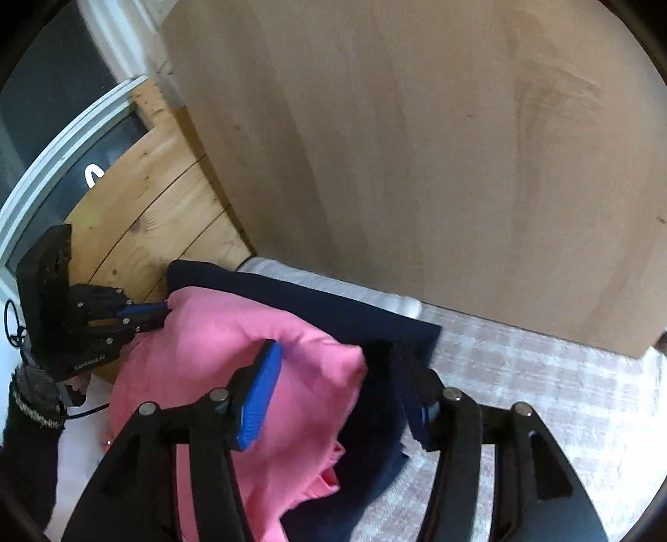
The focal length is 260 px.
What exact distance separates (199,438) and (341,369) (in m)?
0.062

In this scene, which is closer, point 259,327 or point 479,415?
point 479,415

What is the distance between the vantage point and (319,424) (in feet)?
0.293

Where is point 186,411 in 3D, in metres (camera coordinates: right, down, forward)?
(-0.046, 0.042, 0.063)

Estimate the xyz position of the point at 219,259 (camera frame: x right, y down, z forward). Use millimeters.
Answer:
(-156, -26, 328)

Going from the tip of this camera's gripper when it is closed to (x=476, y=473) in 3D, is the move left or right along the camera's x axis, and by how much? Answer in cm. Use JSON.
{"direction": "right", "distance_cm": 3.1}

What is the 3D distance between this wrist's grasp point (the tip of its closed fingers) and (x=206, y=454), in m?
0.090

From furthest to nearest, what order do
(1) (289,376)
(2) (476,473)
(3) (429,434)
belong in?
(1) (289,376) → (3) (429,434) → (2) (476,473)

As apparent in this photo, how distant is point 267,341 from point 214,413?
0.150 feet

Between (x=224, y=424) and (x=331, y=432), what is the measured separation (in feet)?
0.147

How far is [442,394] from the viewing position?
0.069m

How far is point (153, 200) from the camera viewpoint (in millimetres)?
244

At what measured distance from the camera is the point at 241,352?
110 millimetres

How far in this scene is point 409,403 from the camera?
75 millimetres

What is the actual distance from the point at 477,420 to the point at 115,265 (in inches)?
14.01

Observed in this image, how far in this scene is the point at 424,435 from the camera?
0.063 m

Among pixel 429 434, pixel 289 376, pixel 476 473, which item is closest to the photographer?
pixel 476 473

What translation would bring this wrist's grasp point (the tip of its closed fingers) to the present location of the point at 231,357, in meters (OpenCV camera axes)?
(-0.048, 0.001, -0.020)

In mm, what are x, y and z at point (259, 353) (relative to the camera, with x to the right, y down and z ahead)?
(-29, 30, 96)

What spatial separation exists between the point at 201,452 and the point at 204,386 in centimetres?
6.6

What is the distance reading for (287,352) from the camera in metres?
0.107

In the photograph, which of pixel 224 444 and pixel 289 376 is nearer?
pixel 224 444

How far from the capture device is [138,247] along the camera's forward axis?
247 millimetres

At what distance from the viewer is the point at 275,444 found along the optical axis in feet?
0.270

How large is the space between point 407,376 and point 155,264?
31.7 cm

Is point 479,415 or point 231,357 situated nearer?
point 479,415
